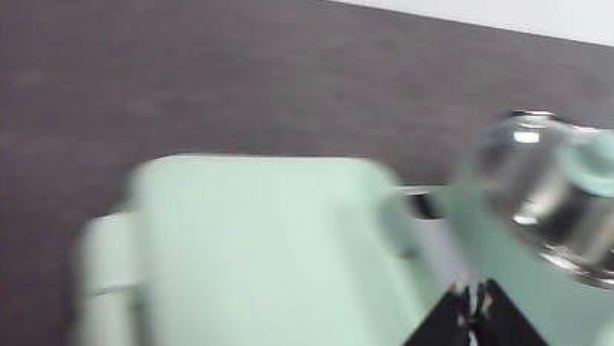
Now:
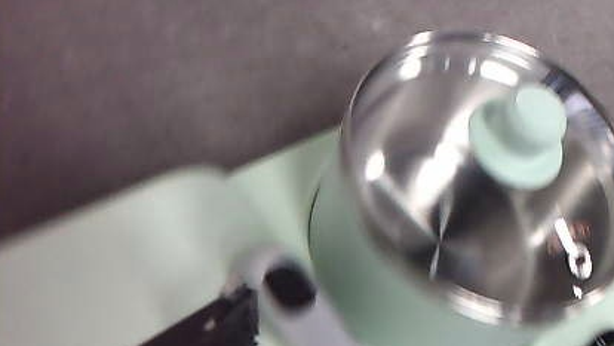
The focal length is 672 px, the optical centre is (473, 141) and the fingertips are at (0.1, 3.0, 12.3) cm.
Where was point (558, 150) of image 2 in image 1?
out of view
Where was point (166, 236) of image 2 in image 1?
[340, 184]
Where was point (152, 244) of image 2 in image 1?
[330, 183]
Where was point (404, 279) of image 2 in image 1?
[505, 229]
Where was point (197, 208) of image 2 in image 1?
[362, 175]
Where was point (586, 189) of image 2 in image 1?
out of view
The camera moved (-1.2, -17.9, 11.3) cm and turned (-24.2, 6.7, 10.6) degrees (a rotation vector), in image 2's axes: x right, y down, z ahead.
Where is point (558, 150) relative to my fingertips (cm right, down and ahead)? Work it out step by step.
Same point in image 1: out of view, so can't triangulate
Depth by eye ≈ 31.9 cm
Right of the camera = (x − centre x) × depth / focal length = (558 − 473) × 31.9 / 672 = 4.0 cm
Down from the camera = (y − centre y) × depth / focal length = (150 − 141) × 31.9 / 672 = 0.4 cm
Offset = (right, down, depth) − fingertips = (4.0, 0.4, 31.9) − (0.1, 3.0, 12.3) = (3.9, -2.6, 19.6) cm
Between the fingers? no
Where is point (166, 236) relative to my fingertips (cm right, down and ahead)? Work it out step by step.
Same point in image 1: (340, 184)
Lens distortion: small
With the camera's turn undone = (340, 184) rotated by (24.2, -6.7, -10.6) degrees = (228, -78)
Disparity in y = -78 − 236 = -314 px
Pixels from centre = -78 − 141 = -219 px
Depth = (focal length × move down − pixels from centre × move ahead) / disparity = (672 × (-17.9) − (-219) × 11.3) / (-314) = (-12028.8 − (-2474.7)) / (-314) = -9554.1 / (-314) = 30.4 cm
Right of the camera = (x − centre x) × depth / focal length = (166 − 473) × 30.4 / 672 = -13.9 cm
Down from the camera = (y − centre y) × depth / focal length = (236 − 141) × 30.4 / 672 = 4.3 cm
Offset = (right, down, depth) − fingertips = (-13.9, 4.3, 30.4) − (0.1, 3.0, 12.3) = (-14.0, 1.3, 18.1) cm
Between the fingers? no
